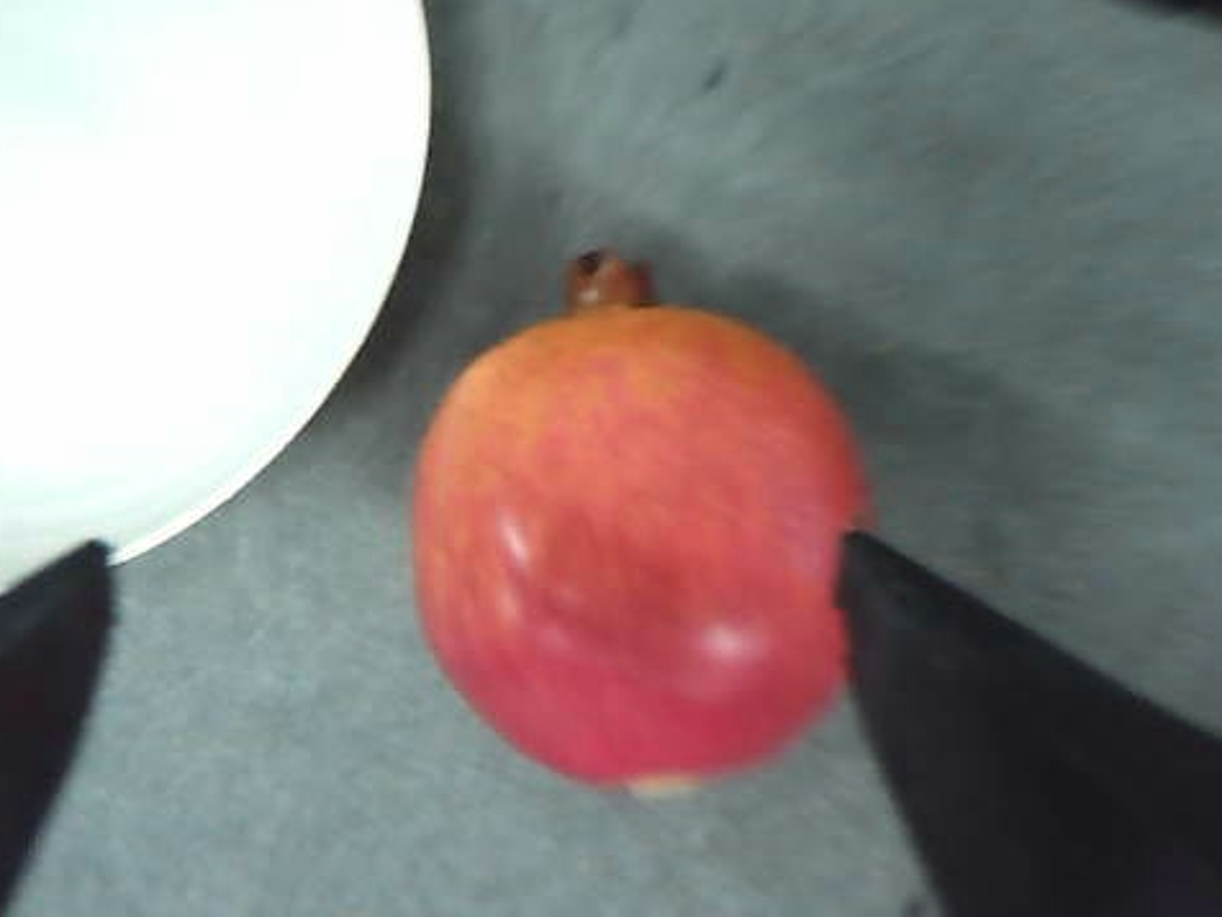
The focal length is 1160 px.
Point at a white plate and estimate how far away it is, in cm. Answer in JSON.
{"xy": [34, 93], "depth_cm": 28.1}
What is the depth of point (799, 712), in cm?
17.1
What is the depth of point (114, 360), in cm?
26.1
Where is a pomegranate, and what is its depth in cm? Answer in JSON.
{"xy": [640, 481], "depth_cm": 16.8}
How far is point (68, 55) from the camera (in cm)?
28.1
